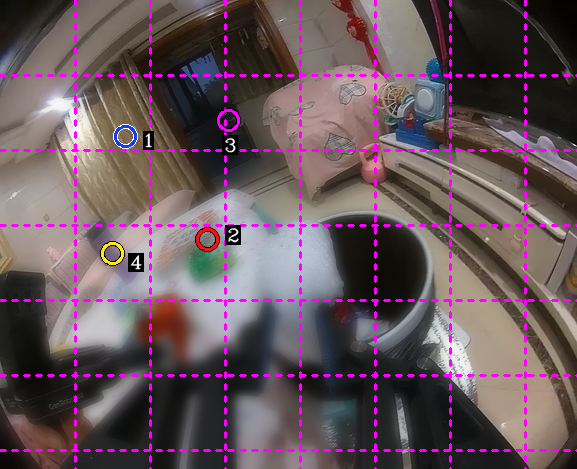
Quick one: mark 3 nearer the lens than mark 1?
no
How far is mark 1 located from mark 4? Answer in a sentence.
From mark 1 to mark 4 it is 2.15m.
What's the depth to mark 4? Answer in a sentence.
Mark 4 is at a depth of 0.45m.
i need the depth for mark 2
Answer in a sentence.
The distance between the lens and mark 2 is 0.42m.
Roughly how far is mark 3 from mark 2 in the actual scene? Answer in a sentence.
The distance from mark 3 to mark 2 is 3.42m.
